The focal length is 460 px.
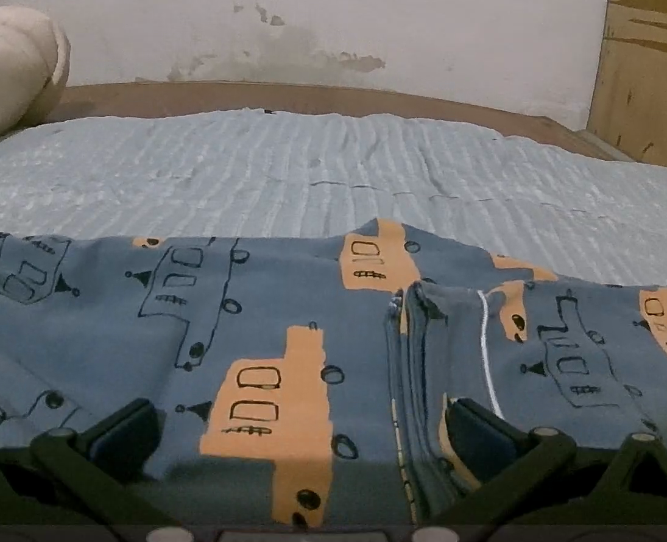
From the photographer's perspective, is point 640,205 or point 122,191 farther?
point 640,205

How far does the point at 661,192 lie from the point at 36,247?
0.712 meters

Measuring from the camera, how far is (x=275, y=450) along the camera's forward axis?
0.134m

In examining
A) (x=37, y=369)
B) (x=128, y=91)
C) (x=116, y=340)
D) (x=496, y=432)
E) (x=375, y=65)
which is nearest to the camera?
(x=496, y=432)

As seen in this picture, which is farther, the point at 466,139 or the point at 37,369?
the point at 466,139

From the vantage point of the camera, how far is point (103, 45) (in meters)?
1.281

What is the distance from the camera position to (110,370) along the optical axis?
0.152 metres

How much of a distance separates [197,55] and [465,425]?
1503mm

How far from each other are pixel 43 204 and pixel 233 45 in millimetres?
1198

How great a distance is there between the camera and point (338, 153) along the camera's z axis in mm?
475

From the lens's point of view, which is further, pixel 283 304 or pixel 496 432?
pixel 283 304

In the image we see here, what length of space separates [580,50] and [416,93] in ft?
2.035

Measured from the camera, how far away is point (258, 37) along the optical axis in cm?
129.7

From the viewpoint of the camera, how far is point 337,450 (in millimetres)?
138

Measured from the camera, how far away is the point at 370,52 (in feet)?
4.333

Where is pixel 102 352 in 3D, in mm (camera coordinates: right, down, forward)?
(-91, 31, 160)

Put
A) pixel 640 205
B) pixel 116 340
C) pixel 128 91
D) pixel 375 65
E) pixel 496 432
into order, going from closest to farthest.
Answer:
pixel 496 432 < pixel 116 340 < pixel 640 205 < pixel 128 91 < pixel 375 65

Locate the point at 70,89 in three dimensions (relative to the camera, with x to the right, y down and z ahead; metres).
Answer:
(-0.878, -0.638, 1.264)

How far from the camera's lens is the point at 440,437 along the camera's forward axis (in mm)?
145

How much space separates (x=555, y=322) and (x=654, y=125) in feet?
3.973

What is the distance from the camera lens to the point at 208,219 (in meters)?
0.304

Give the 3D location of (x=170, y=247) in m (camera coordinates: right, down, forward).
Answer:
(-0.085, -0.013, 0.228)

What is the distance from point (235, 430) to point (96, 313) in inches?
3.70
